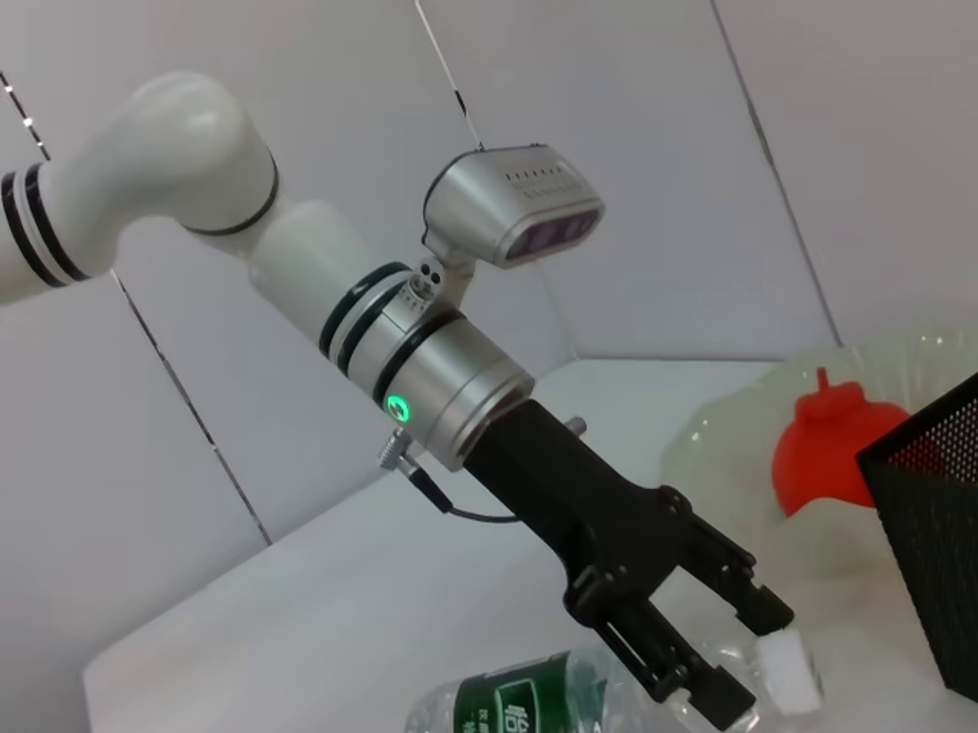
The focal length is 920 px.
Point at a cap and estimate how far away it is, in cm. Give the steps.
Pixel: (789, 669)
Edges: (762, 683), (810, 666)
Span in pixels = sqrt((810 - 762)^2 + (683 - 666)^2) = 51 px
Real span: about 2.0 cm
Distance from the camera = focal length * real span / span in pixels = 920 * 2.0 / 51 = 36.1 cm
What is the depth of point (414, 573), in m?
0.714
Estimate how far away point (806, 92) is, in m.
0.633
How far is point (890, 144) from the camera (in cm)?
60.0
